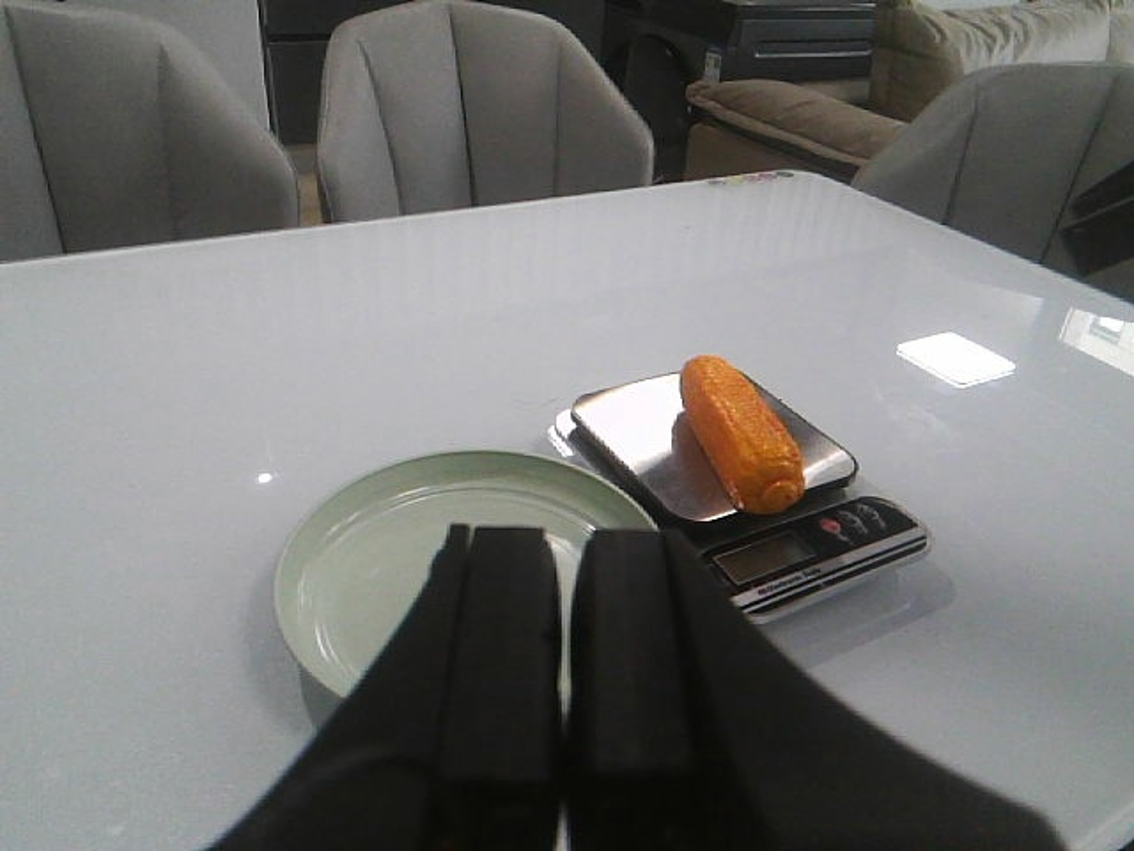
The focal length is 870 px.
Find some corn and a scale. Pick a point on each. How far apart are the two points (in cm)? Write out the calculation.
Corn: at (753, 452), depth ≈ 46.0 cm
Scale: at (776, 562), depth ≈ 46.4 cm
Gap across the image ≈ 6.0 cm
Depth gap = 46.4 − 46.0 = 0.4 cm
Straight-line distance = √(gap across the image² + depth gap²) = √(6.0² + 0.4²) = 6.0 cm
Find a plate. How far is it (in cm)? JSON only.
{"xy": [351, 571], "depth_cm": 45.6}
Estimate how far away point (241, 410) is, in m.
0.602
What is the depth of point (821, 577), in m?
0.458
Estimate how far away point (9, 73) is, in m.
0.972
